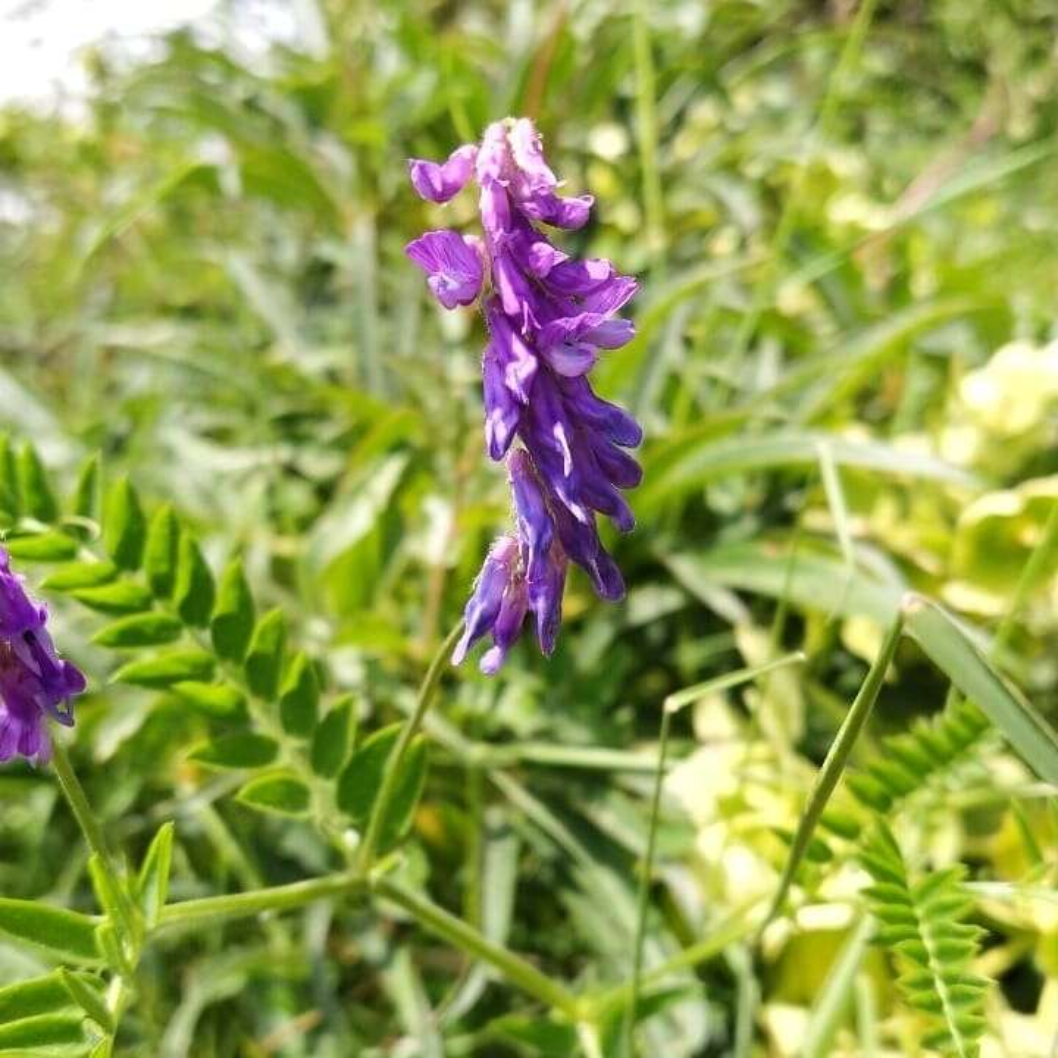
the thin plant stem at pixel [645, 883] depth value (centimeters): 22.7
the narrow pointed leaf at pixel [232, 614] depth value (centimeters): 23.4
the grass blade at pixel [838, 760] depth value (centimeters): 19.7
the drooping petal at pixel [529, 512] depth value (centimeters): 18.3
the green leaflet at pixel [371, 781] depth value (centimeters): 23.5
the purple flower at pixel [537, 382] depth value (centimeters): 18.2
